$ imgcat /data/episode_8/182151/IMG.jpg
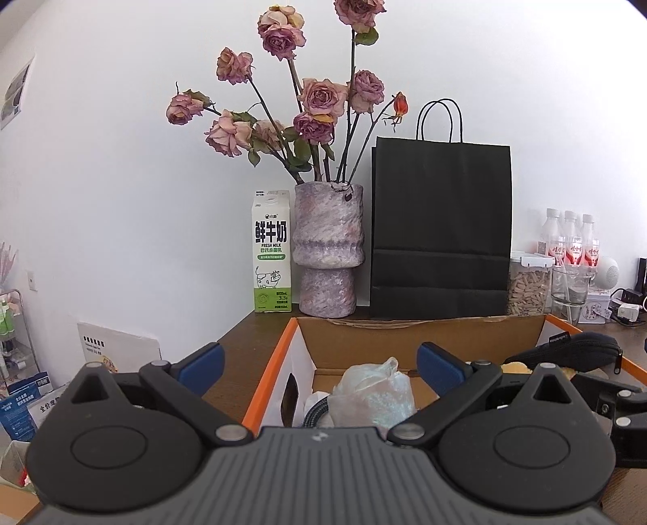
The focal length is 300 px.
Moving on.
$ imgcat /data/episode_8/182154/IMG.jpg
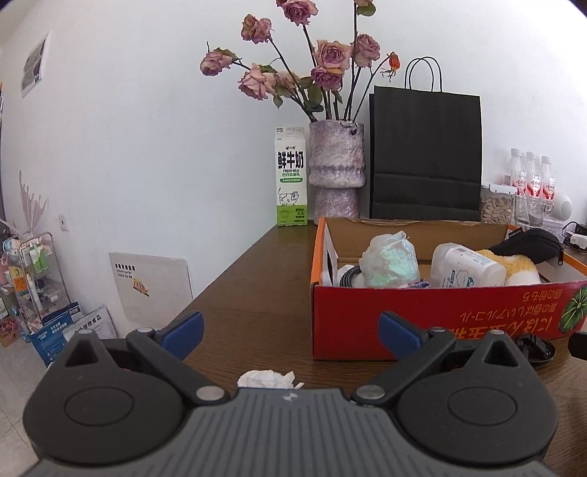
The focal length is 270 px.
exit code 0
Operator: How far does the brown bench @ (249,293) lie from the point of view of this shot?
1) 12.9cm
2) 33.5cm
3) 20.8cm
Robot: 2)
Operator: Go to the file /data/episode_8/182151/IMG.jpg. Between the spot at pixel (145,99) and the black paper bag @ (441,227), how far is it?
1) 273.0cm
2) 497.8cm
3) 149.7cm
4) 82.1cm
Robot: 4)
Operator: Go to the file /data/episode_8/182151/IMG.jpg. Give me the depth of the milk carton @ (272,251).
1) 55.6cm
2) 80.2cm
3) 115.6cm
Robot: 1)
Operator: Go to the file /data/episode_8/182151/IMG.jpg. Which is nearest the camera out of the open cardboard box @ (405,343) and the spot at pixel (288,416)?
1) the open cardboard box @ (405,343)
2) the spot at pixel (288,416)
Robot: 2)
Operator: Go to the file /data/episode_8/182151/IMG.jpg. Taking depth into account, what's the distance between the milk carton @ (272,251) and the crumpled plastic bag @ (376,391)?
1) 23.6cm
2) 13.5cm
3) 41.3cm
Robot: 3)
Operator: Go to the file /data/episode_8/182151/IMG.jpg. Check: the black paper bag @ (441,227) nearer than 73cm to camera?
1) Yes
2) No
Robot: 1)
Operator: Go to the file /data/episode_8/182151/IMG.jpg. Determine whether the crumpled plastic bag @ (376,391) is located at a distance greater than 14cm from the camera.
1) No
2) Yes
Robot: 2)
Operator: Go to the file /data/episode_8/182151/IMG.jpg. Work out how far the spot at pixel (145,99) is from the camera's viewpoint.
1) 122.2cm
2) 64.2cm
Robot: 2)
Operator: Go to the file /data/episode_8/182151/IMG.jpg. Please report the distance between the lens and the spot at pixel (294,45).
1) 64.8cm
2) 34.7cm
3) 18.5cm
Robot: 2)
